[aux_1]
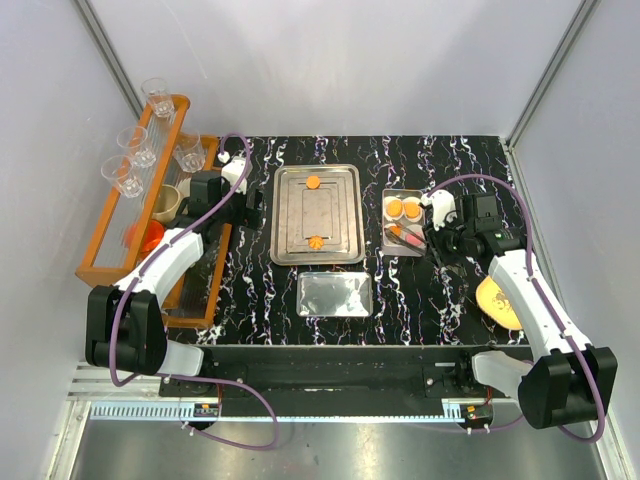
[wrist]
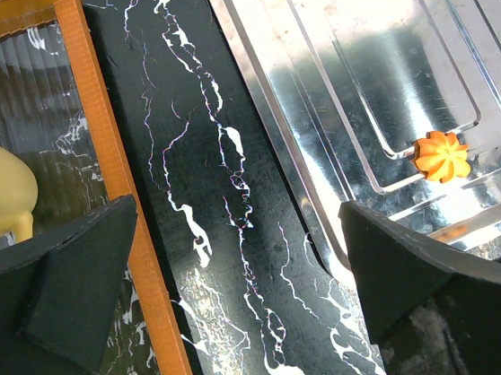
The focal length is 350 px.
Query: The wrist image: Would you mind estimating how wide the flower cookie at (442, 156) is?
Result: 40 mm
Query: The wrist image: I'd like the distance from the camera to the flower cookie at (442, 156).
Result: 275 mm
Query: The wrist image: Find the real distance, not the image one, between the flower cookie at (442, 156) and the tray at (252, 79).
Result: 164 mm
